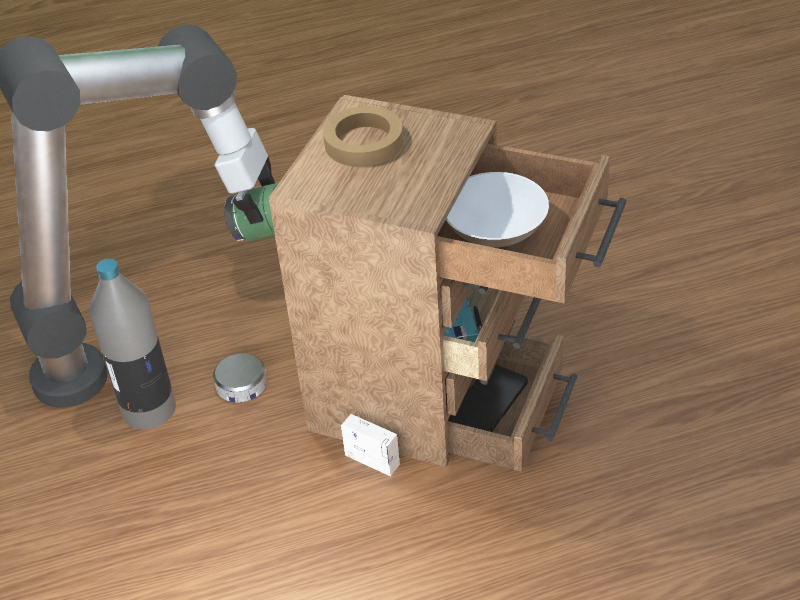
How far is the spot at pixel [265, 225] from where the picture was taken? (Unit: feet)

About 6.7 ft.

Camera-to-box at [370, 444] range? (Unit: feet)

About 6.2 ft.

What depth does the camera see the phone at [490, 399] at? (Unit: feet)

About 6.5 ft.

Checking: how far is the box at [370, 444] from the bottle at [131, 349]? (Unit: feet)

About 1.3 ft.

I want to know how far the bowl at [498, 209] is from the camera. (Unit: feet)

About 5.7 ft.

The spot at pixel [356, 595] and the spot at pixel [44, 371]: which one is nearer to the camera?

The spot at pixel [356, 595].

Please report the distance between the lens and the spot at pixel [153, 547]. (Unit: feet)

About 6.0 ft.

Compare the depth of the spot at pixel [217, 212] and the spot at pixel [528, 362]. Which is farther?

The spot at pixel [217, 212].

